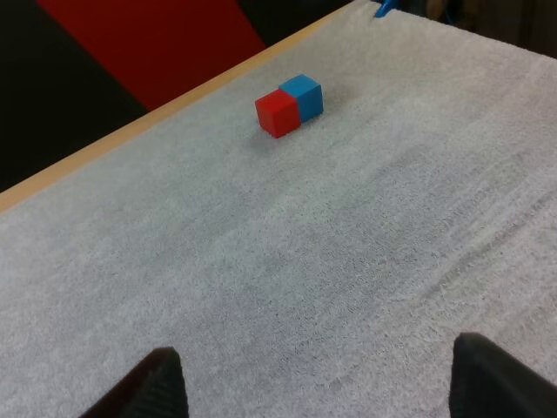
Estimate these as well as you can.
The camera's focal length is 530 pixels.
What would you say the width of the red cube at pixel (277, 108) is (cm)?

5.4

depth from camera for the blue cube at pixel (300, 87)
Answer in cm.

67.1

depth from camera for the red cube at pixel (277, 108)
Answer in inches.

25.5

